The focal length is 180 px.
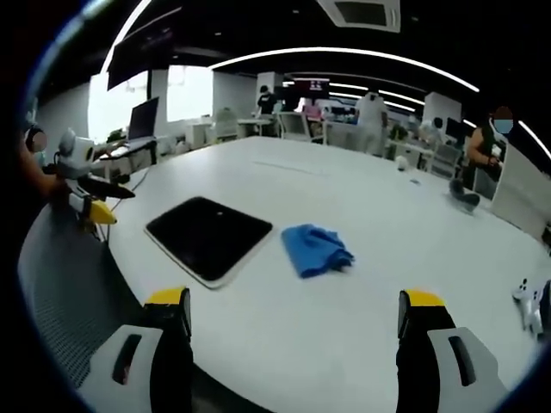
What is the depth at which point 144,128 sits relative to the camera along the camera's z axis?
69.9 centimetres

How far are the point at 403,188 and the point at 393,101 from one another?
579.5 cm

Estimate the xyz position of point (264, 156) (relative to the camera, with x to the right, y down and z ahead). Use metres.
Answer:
(-0.101, -0.248, 0.792)

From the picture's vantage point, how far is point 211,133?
3702mm

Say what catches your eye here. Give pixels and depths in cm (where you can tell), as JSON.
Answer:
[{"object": "cloth", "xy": [315, 249], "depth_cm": 25.8}, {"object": "mirror", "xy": [209, 236]}]

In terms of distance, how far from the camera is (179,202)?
0.39 meters

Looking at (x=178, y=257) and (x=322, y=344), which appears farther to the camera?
(x=178, y=257)

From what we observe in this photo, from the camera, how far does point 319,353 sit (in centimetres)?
14.2

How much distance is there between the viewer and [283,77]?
541.9cm

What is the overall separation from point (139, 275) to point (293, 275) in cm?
23.6

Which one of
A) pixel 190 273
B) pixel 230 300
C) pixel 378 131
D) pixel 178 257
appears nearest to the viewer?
pixel 230 300

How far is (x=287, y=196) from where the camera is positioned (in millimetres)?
441

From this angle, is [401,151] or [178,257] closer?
[178,257]

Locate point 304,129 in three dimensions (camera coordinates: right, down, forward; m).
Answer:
(0.210, -1.002, 2.072)

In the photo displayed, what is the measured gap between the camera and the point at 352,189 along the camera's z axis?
1.669ft

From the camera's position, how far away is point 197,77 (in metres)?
3.75

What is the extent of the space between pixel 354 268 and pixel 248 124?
4191 mm

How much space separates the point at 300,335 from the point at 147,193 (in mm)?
542
